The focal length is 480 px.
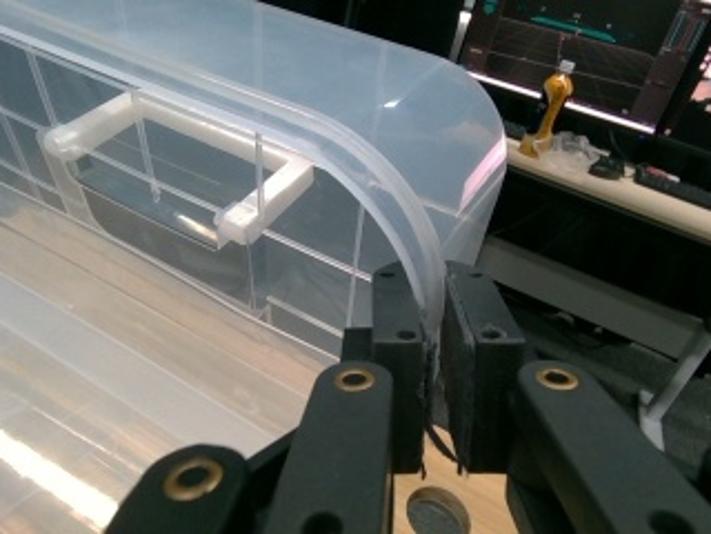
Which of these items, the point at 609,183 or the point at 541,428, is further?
the point at 609,183

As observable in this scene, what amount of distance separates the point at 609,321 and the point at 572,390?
5.342 ft

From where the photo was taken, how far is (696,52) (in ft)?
3.695

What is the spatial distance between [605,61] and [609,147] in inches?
9.06

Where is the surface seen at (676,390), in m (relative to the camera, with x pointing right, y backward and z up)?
(0.996, -1.426, -0.383)

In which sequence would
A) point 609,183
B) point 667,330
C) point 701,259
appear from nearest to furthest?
point 701,259 → point 609,183 → point 667,330

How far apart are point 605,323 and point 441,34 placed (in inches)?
40.57

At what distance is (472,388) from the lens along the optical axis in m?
0.080

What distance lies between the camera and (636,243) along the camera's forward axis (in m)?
1.650

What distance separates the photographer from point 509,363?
78 millimetres

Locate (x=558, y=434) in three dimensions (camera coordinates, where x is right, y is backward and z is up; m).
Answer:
(0.026, -0.060, -0.022)

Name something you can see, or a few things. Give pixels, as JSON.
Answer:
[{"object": "lid handle", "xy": [198, 127]}]

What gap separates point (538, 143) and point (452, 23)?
529 mm

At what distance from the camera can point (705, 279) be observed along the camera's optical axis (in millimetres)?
1538

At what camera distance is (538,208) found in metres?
1.680

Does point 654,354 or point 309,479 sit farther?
point 654,354

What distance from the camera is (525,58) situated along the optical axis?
129.8 centimetres

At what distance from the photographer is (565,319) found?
193.7cm
